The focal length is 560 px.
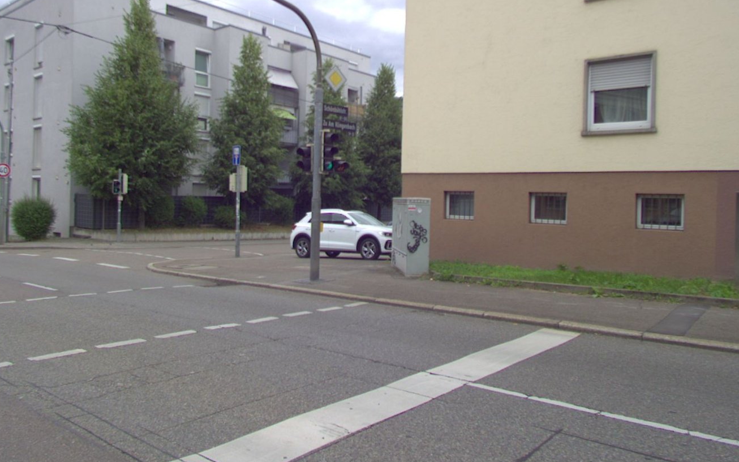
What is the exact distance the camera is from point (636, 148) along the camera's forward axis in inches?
476

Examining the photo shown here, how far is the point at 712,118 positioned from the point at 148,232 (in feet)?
79.0

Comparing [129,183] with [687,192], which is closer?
[687,192]

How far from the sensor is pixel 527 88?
44.0 ft

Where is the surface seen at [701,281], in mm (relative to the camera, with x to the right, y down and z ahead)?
(5579, 814, 10055)

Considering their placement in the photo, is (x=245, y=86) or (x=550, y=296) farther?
(x=245, y=86)

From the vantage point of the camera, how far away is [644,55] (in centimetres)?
1192

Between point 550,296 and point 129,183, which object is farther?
point 129,183

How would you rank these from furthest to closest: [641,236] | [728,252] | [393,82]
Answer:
[393,82]
[641,236]
[728,252]

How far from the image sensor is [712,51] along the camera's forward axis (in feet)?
36.8

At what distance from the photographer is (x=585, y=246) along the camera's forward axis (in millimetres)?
12816

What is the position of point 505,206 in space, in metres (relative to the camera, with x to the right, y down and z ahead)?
(3.24, -0.59, 13.88)

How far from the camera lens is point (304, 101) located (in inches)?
1577

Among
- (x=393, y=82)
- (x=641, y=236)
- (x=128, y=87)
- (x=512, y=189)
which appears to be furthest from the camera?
(x=393, y=82)

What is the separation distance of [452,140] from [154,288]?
26.5 ft

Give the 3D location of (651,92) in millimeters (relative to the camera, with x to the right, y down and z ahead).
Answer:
(5785, -2791, 11993)

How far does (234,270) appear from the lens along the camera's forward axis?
14021mm

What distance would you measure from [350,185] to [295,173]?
358 cm

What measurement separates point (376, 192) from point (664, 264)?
29.0m

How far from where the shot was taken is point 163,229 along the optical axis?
28.9 meters

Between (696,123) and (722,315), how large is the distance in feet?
15.9

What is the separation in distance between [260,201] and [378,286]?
77.0ft

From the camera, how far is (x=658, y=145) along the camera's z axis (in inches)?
466
